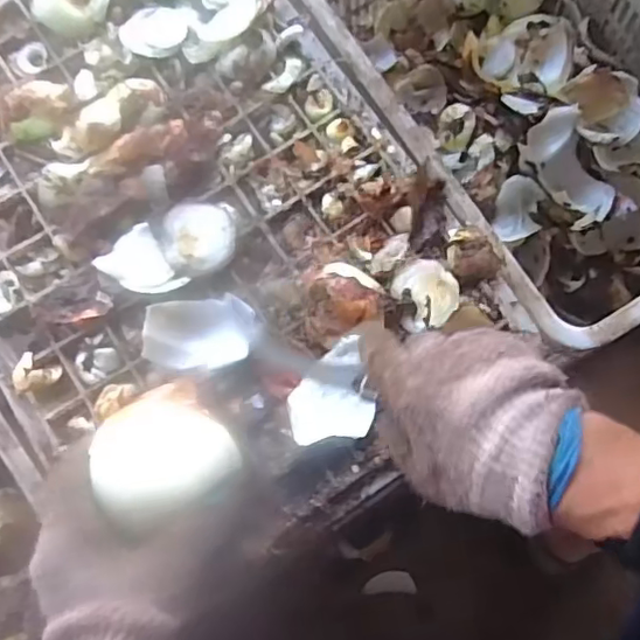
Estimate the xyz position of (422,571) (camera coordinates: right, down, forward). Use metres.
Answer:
(0.112, 0.270, 0.684)

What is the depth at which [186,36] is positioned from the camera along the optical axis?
558mm

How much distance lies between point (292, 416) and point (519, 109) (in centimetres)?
43.1

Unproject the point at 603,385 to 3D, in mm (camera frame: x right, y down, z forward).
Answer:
(341, 79, 758)

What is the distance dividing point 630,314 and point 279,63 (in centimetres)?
34.3

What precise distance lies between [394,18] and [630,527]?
0.779 metres

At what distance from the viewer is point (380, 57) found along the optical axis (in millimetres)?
837

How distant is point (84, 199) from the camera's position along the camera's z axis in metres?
0.512

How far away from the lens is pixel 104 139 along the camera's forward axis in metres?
0.539

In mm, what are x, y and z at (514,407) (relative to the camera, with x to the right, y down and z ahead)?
(96, 43, 312)

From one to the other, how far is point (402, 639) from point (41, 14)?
668mm

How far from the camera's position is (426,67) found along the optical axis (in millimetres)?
791

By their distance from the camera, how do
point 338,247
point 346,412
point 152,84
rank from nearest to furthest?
point 346,412
point 338,247
point 152,84

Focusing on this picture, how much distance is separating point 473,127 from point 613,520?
1.830 feet

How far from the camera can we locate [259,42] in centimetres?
54.7

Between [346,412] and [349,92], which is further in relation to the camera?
[349,92]

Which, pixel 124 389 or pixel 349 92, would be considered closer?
pixel 124 389

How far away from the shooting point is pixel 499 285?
482mm

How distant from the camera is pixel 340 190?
0.514 m

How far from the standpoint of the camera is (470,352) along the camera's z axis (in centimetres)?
33.3

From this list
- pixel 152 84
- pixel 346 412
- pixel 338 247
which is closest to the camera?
pixel 346 412

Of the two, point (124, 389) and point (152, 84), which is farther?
point (152, 84)

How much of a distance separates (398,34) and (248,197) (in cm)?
48.4
